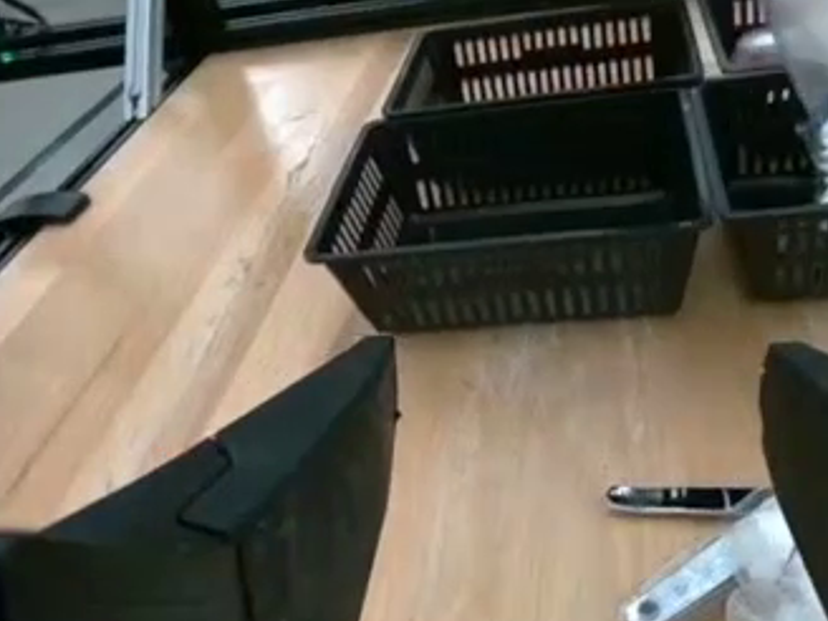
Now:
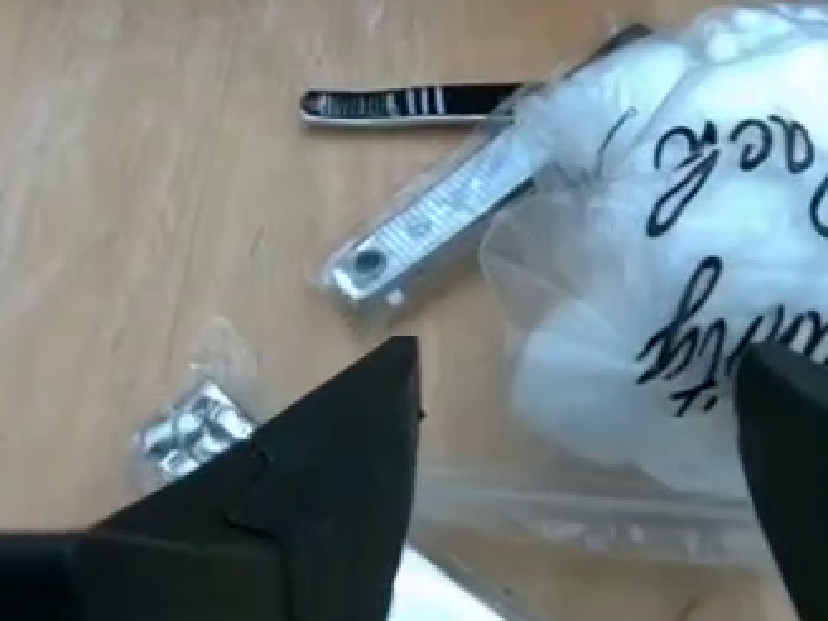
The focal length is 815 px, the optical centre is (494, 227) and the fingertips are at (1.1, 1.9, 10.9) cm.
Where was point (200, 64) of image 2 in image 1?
[532, 467]
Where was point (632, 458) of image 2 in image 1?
out of view
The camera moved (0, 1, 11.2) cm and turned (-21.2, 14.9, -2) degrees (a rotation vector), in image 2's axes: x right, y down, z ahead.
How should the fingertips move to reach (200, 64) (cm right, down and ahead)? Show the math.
In image 1: (532, 467)
Lens distortion: small
Without the rotation = (532, 467) rotated by (21.2, -14.9, 2) degrees = (314, 156)
Parallax in x = 314 - 200 = 114 px
Pixels from centre = 314 - 494 = -180 px
Depth = (focal length * move right - pixels from centre * move ahead) / parallax = (815 * 0 - (-180) * 11.2) / 114 = (0 - (-2016)) / 114 = 2016 / 114 = 17.7 cm
Right of the camera = (x - centre x) * depth / focal length = (200 - 494) * 17.7 / 815 = -6.4 cm
Down from the camera = (y - centre y) * depth / focal length = (64 - 227) * 17.7 / 815 = -3.5 cm
From the fingertips = (right, down, depth) - fingertips = (-6.4, -3.5, 17.7) - (1.1, 1.9, 10.9) = (-7.5, -5.4, 6.8) cm
Would the fingertips close on that exact spot? no
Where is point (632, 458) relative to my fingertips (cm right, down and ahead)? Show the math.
In image 1: out of view, so can't triangulate
Depth by eye: about 11.2 cm
Right of the camera = (x - centre x) * depth / focal length = (632 - 494) * 11.2 / 815 = 1.9 cm
Down from the camera = (y - centre y) * depth / focal length = (458 - 227) * 11.2 / 815 = 3.2 cm
From the fingertips = (right, down, depth) - fingertips = (1.9, 3.2, 11.2) - (1.1, 1.9, 10.9) = (0.8, 1.3, 0.3) cm
Would the fingertips close on that exact spot? maybe
